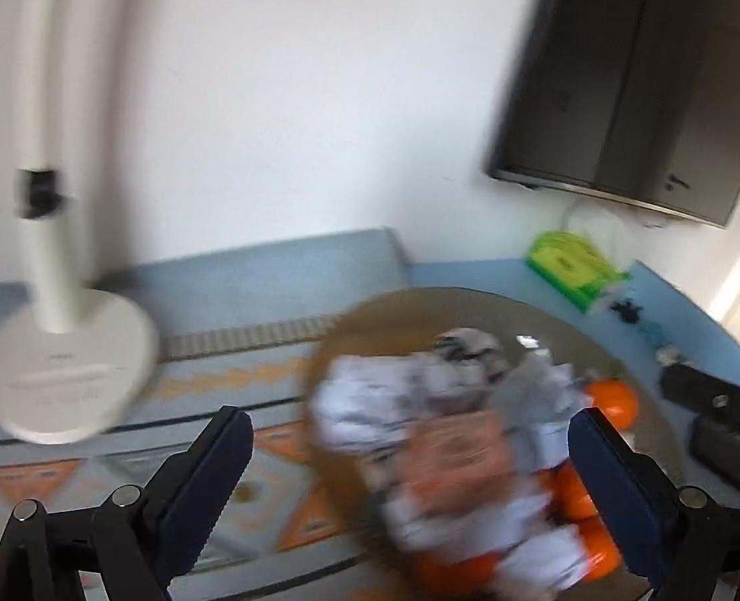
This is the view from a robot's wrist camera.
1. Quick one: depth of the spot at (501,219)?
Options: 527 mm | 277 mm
527 mm
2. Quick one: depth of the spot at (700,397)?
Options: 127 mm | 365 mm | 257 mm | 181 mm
127 mm
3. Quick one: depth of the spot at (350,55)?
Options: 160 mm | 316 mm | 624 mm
316 mm
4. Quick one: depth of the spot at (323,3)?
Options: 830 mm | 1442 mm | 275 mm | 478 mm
275 mm
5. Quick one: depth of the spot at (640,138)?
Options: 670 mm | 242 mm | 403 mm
403 mm
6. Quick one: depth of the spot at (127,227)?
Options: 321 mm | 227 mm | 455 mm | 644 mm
321 mm
